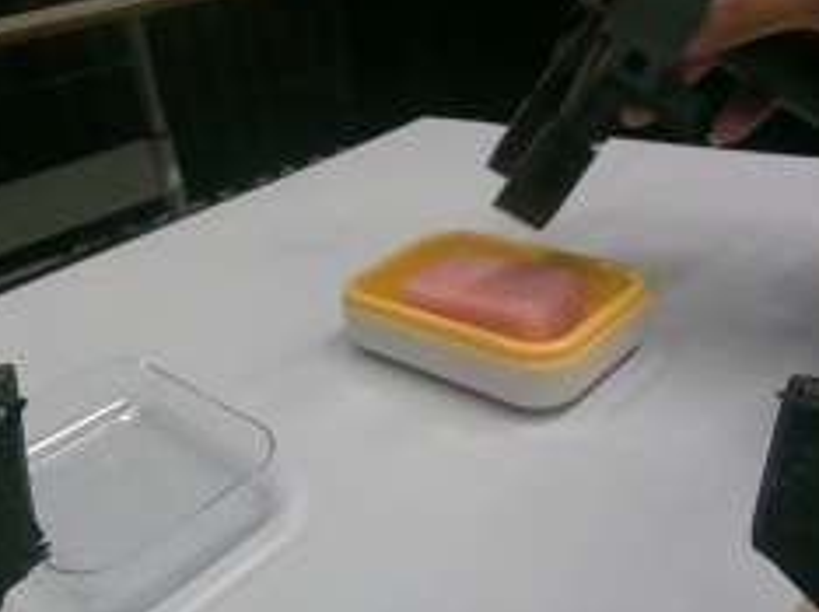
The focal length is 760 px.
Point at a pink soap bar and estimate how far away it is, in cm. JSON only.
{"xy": [516, 295], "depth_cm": 33.8}
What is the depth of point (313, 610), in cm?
25.7
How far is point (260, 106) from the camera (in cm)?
216.3
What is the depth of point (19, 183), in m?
1.859
